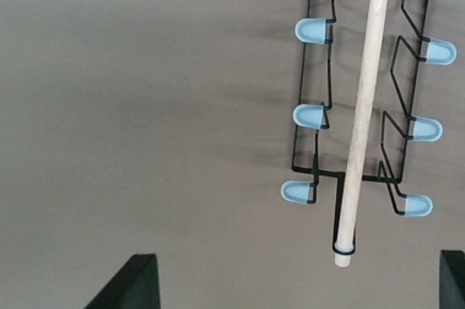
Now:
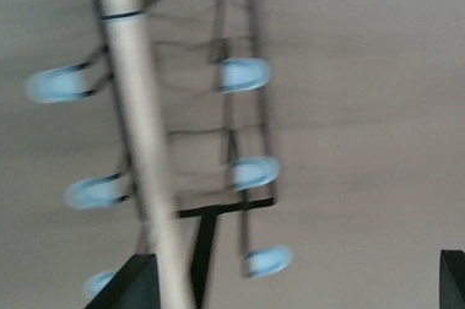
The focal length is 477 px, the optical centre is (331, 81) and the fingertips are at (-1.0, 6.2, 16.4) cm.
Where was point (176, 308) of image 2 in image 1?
[346, 220]
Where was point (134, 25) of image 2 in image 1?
out of view
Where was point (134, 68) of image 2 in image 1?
[377, 26]
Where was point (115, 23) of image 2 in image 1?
out of view
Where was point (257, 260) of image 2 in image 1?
[409, 203]
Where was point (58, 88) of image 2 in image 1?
[311, 33]
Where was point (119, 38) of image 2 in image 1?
[374, 3]
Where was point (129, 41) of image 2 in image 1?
[379, 6]
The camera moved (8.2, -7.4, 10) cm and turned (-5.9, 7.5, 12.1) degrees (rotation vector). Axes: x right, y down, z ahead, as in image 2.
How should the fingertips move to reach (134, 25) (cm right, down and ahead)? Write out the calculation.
In image 1: out of view, so can't triangulate
Depth ≈ 25.2 cm
Right of the camera = (x - centre x) * depth / focal length = (134 - 331) * 25.2 / 477 = -10.4 cm
Down from the camera = (y - centre y) * depth / focal length = (25 - 81) * 25.2 / 477 = -3.0 cm
From the fingertips = (right, down, depth) - fingertips = (-10.4, -3.0, 25.2) - (-1.0, 6.2, 16.4) = (-9.4, -9.2, 8.8) cm
Would closing now pinch that exact spot? no
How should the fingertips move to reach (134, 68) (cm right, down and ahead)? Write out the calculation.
In image 1: (377, 26)
Lens distortion: small
Without the rotation = (377, 26) rotated by (5.9, -7.5, -12.1) degrees = (297, -26)
Parallax in x = 297 - 134 = 163 px
Pixels from centre = 297 - 331 = -34 px
Depth = (focal length * move right - pixels from centre * move ahead) / parallax = (477 * 8.2 - (-34) * 10) / 163 = (3911.4 - (-340)) / 163 = 4251.4 / 163 = 26.1 cm
Right of the camera = (x - centre x) * depth / focal length = (134 - 331) * 26.1 / 477 = -10.8 cm
Down from the camera = (y - centre y) * depth / focal length = (68 - 81) * 26.1 / 477 = -0.7 cm
From the fingertips = (right, down, depth) - fingertips = (-10.8, -0.7, 26.1) - (-1.0, 6.2, 16.4) = (-9.8, -6.9, 9.7) cm
Would closing now pinch that exact spot? no
